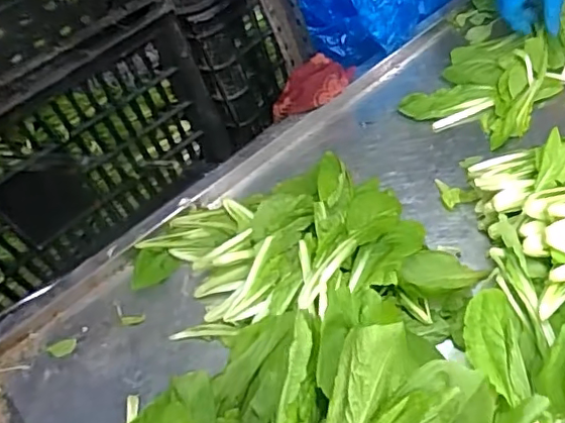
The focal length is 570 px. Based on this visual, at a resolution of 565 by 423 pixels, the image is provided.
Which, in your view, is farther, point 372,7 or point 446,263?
point 372,7

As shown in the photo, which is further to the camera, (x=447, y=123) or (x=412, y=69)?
(x=412, y=69)

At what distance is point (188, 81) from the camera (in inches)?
31.62

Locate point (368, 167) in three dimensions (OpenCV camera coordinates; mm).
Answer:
(106, -54, 673)

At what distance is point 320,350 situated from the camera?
0.334 meters

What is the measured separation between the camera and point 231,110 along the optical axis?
87.9cm

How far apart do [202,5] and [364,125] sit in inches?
10.18

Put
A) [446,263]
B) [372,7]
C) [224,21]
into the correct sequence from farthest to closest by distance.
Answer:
[224,21]
[372,7]
[446,263]

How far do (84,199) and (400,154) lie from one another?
0.417 metres

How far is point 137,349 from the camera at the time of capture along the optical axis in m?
0.591

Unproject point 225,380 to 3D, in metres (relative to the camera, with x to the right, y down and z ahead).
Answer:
(-0.044, 0.143, 0.503)

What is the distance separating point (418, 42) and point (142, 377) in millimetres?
549

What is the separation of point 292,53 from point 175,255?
28.1 centimetres

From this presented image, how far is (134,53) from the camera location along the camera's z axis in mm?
719

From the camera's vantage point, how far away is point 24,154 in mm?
704

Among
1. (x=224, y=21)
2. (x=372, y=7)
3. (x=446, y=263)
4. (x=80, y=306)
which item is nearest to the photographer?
(x=446, y=263)

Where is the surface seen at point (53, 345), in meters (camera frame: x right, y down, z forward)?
(-0.218, 0.132, 0.620)

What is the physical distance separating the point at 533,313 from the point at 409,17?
47.2cm

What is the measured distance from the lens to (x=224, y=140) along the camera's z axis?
2.962ft

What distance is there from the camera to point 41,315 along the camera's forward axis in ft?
2.088

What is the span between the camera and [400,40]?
75.6cm

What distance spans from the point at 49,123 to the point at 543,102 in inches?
23.18

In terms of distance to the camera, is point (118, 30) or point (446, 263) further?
point (118, 30)
